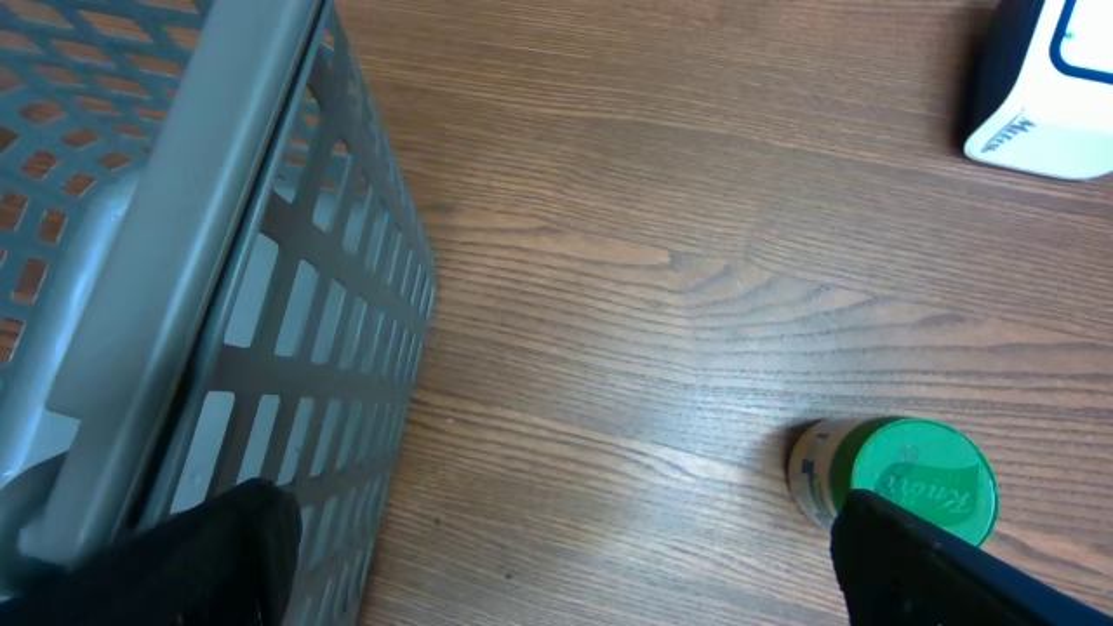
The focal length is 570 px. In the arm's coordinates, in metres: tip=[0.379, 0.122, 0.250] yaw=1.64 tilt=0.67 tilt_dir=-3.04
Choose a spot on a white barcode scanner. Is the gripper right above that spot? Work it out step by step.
White barcode scanner: at (1040, 105)
Going straight down, the gripper lands at: (569, 458)
Error right in the picture ≈ 0.269 m
Error up in the picture ≈ 0.198 m
Picture right, in the arm's axes = (cos(yaw), sin(yaw)) = (cos(1.64), sin(1.64)) = (-0.069, 0.998)
Picture up, in the arm's axes = (-sin(yaw), cos(yaw)) = (-0.998, -0.069)
Move = error right × picture right + error up × picture up = 0.269 × (-0.069, 0.998) + 0.198 × (-0.998, -0.069) = (-0.216, 0.255) m
New position = tip + move = (0.379, 0.122) + (-0.216, 0.255) = (0.163, 0.377) m
Distance to move = √((-0.216)² + 0.255²) = 0.334 m
Lined up (within 0.02 m)? 0.334 ≥ 0.02, so no
